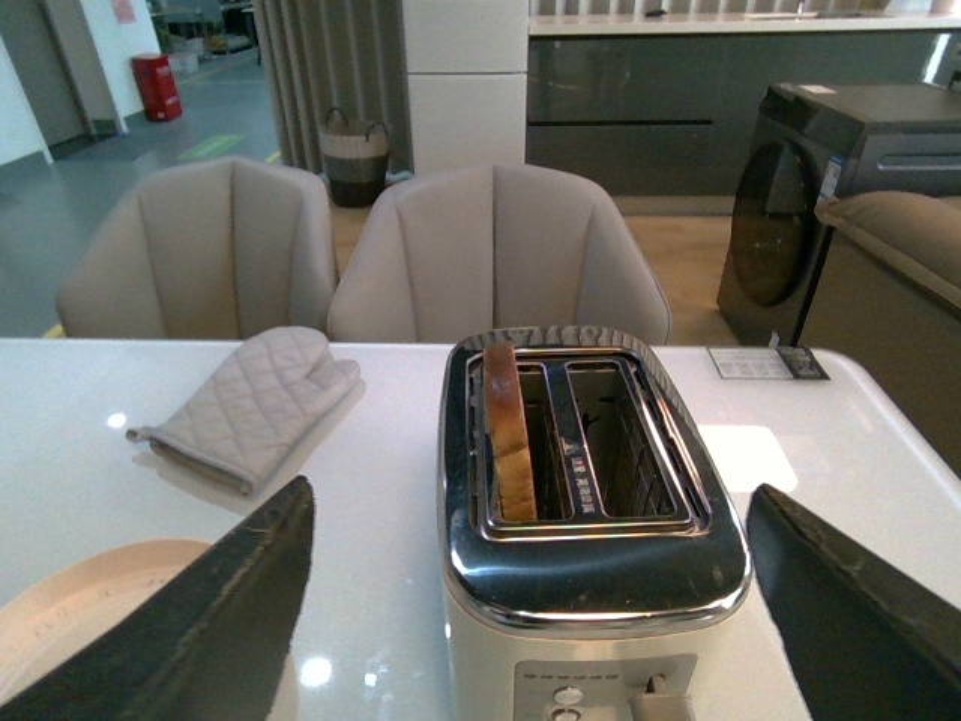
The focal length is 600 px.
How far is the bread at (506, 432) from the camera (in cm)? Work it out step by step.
Physical span ≈ 2.0 cm
Edge pixels: (489, 435), (526, 430)
Span in the image = √((526 - 489)² + (435 - 430)²) = 37 px
Distance = focal length × physical span / span in the image = 600 × 2.0 / 37 = 32.4 cm
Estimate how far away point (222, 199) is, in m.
0.991
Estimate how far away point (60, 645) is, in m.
0.434
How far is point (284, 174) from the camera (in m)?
0.957
